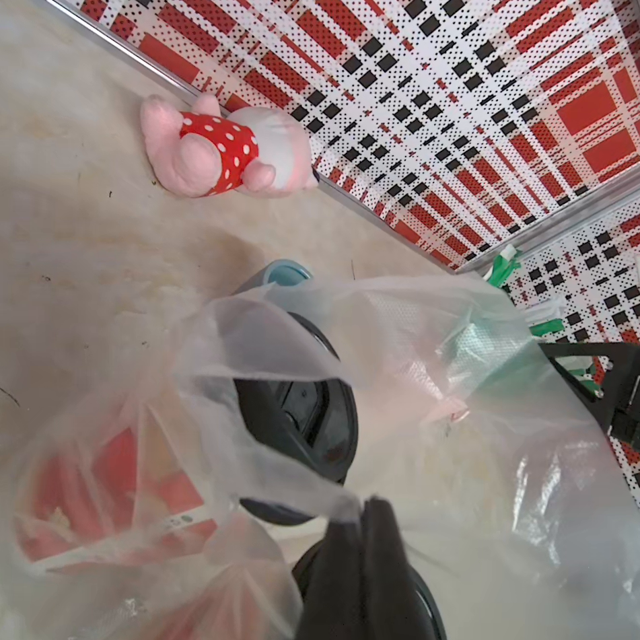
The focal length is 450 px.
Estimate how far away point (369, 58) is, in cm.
58.3
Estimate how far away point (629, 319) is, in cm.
75.2
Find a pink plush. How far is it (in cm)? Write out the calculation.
Location: (245, 152)
Endpoints: (145, 145), (309, 145)
Size in pixels = 309 - 145 = 164 px
True size ≈ 16.4 cm
Depth = focal length × true size / size in pixels = 450 × 16.4 / 164 = 45.0 cm
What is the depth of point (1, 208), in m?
0.309
